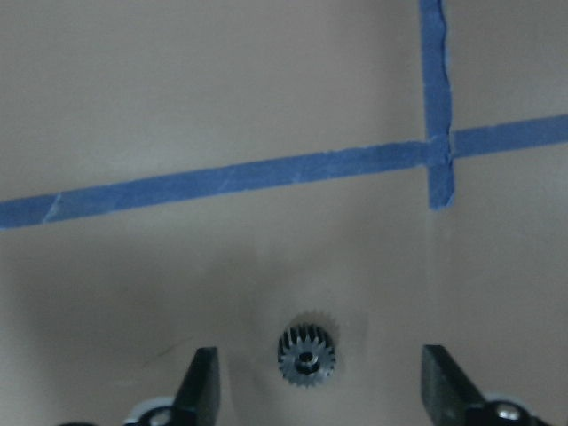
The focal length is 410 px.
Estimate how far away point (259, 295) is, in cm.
15.9
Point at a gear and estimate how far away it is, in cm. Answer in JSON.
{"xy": [306, 352], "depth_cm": 15.9}
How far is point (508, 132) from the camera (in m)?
0.15
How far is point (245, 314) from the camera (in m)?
0.16
